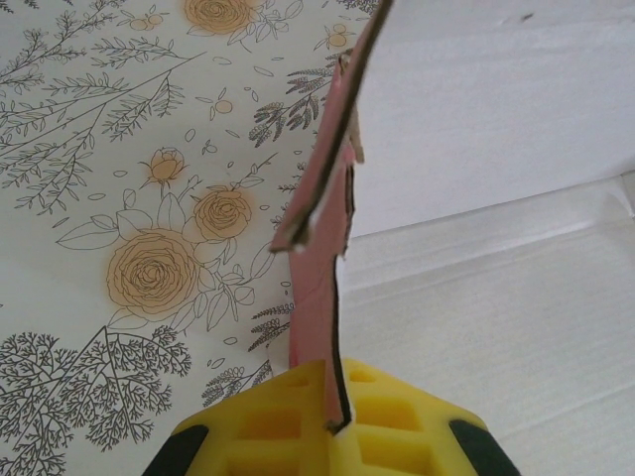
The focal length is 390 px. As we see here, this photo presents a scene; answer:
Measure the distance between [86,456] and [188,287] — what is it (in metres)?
0.07

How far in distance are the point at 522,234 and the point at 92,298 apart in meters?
0.21

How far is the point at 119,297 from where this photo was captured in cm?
16.5

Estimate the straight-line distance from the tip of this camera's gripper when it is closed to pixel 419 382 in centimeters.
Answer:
9.1

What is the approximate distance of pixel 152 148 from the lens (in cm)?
19.5

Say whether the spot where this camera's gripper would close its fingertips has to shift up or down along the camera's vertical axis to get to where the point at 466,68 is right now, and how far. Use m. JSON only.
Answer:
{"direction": "up", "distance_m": 0.085}

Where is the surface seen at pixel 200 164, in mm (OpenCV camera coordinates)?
(-61, -38, 196)

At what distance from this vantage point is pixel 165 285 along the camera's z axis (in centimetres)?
17.0

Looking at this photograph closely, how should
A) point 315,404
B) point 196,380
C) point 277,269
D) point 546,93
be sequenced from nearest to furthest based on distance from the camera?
point 315,404 < point 546,93 < point 196,380 < point 277,269

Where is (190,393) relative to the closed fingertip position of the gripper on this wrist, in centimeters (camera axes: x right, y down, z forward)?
(-5.5, 2.8, 6.1)

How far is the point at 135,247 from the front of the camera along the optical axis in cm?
17.5

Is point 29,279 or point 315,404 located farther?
point 29,279

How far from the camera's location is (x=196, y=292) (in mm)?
171

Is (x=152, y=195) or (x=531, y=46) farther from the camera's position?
(x=152, y=195)

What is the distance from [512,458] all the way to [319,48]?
241 millimetres

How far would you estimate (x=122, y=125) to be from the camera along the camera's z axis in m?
0.20

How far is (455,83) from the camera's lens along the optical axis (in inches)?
4.68

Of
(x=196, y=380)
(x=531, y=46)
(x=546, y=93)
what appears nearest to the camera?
(x=531, y=46)

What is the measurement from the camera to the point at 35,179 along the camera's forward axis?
180 mm

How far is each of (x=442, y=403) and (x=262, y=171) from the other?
6.07 inches

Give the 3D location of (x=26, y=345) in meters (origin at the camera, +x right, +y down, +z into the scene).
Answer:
(-0.118, 0.043, 0.153)

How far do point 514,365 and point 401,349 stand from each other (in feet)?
0.18

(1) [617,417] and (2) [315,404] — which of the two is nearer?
(2) [315,404]

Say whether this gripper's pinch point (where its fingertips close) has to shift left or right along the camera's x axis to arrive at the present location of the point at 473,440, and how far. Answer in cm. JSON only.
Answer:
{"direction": "right", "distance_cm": 2.1}

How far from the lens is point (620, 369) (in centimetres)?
18.6

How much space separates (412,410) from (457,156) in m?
0.12

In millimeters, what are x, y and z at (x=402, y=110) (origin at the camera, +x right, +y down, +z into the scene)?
(26, -40, 122)
